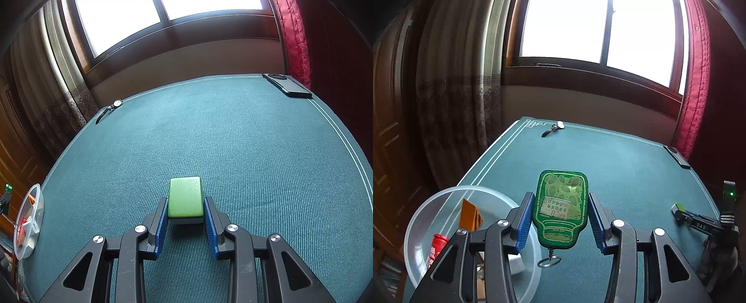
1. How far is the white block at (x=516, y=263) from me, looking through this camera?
5.2 in
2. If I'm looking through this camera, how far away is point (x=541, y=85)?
27.0 in
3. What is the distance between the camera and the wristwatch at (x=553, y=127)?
19.2 in
